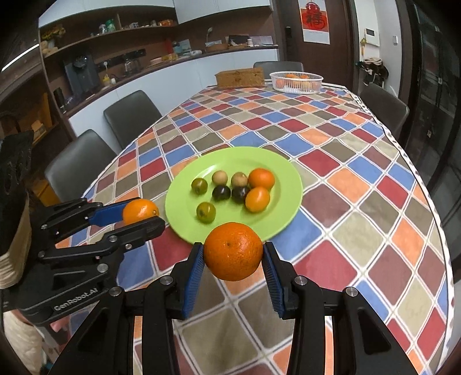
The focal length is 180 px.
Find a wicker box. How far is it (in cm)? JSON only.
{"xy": [252, 77], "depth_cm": 75.5}
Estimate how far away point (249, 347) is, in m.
0.139
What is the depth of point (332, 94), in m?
0.625
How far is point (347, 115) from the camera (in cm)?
46.0
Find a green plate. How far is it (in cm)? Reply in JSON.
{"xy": [181, 202], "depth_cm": 28.1}
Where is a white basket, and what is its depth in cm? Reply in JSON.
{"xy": [311, 85], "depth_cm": 61.2}
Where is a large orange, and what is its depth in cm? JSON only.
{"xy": [232, 249], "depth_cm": 10.2}
